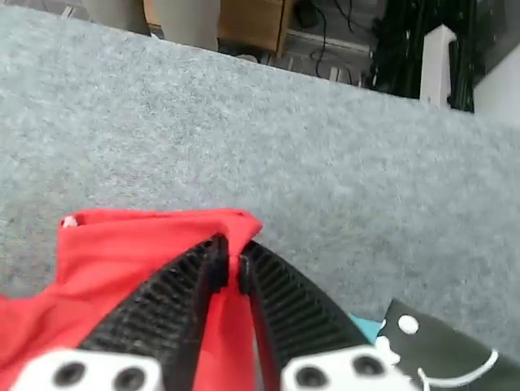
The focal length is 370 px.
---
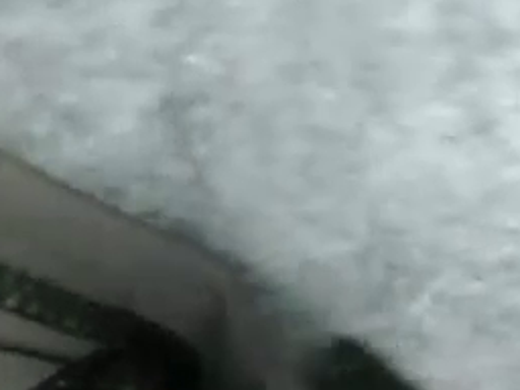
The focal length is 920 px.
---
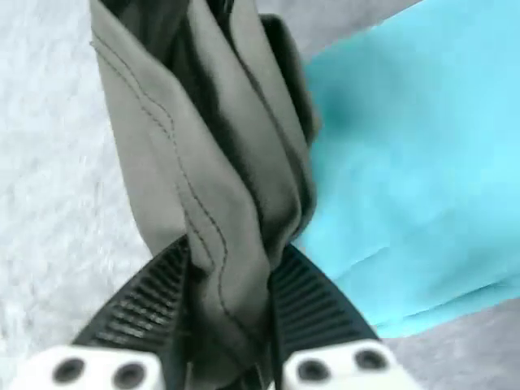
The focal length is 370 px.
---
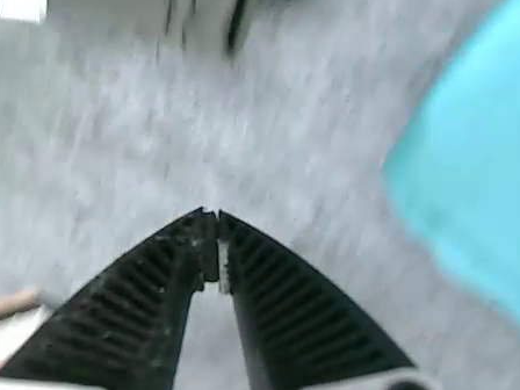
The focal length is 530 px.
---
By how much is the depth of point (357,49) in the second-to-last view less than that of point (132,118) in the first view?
0.159 meters
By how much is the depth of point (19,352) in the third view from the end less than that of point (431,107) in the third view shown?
0.033 meters
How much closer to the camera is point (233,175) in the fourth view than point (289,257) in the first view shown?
0.076 meters
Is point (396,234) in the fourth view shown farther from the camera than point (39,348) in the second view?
yes
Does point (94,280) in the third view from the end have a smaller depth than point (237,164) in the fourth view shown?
yes
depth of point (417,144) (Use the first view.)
0.331 meters
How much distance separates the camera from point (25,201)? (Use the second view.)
0.127 meters
